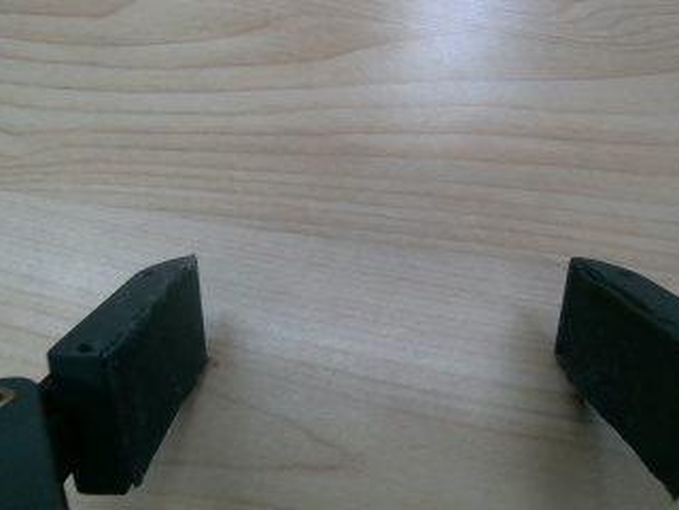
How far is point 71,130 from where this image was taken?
0.13 m

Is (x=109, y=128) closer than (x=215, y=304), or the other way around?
(x=215, y=304)

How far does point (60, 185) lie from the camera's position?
124mm

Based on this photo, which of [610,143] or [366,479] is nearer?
[366,479]

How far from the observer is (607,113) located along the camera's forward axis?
13.4 cm

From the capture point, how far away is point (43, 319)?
10.7 cm

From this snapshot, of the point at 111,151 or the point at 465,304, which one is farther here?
the point at 111,151

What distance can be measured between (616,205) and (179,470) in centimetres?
12.1

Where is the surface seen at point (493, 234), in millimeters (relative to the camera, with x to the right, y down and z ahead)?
(38, -5, 115)

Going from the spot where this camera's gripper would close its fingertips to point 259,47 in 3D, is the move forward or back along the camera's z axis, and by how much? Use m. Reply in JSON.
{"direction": "forward", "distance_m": 0.037}

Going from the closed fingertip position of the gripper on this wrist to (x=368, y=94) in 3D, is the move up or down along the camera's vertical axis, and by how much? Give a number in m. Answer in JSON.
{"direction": "up", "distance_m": 0.055}

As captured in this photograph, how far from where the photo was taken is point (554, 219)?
117mm

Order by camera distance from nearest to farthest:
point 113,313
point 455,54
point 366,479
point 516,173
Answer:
point 113,313 → point 366,479 → point 516,173 → point 455,54

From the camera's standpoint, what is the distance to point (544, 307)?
106 millimetres

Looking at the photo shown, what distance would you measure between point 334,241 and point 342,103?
47 mm

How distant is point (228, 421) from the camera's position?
9.6 centimetres

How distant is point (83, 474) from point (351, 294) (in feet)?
0.21

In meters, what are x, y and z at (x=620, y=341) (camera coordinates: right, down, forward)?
(0.044, 0.014, 0.072)

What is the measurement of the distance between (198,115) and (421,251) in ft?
0.25

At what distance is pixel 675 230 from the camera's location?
0.377ft

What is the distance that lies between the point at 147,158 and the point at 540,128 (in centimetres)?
11.1

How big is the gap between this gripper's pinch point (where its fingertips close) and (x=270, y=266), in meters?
0.03

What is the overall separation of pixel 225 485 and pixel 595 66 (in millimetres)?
155

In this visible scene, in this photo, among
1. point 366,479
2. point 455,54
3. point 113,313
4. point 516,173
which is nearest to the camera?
point 113,313

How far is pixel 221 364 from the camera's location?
102mm

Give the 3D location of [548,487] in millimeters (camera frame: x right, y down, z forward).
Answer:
(41, 46, 90)

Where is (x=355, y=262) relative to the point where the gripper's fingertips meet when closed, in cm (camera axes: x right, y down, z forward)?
(-0.6, -0.5, 0.0)
